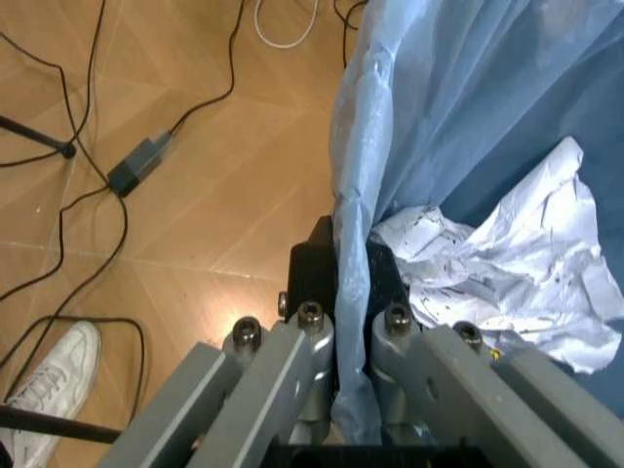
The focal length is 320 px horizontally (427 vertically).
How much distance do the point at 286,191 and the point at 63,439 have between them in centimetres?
64.1

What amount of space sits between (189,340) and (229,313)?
0.101 meters

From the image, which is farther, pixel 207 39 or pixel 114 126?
pixel 207 39

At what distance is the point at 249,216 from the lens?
825mm

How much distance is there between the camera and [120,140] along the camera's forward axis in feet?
2.761

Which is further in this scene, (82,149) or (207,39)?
(207,39)

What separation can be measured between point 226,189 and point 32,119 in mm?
535

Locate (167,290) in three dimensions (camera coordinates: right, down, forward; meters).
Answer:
(-0.348, 0.101, 0.755)

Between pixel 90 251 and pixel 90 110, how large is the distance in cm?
30.7

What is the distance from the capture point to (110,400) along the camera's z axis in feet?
2.235

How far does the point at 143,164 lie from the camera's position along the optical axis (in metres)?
0.799

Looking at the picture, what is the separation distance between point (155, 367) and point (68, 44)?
749mm

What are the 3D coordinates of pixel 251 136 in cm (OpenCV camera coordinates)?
(-17.0, -20.6, 88.6)

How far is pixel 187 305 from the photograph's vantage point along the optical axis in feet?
2.464

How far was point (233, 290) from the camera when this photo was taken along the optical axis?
2.533ft

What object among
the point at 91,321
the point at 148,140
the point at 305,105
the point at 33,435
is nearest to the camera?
the point at 33,435

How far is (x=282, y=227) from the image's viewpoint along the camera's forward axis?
2.715 ft

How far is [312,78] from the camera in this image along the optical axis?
961 millimetres

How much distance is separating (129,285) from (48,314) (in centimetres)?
17.6

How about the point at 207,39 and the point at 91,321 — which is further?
the point at 207,39

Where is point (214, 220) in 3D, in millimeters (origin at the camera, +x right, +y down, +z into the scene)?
(-252, -25, 812)

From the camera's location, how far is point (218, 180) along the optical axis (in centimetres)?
84.2

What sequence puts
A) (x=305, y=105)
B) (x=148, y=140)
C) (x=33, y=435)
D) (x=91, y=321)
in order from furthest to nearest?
(x=305, y=105), (x=148, y=140), (x=91, y=321), (x=33, y=435)
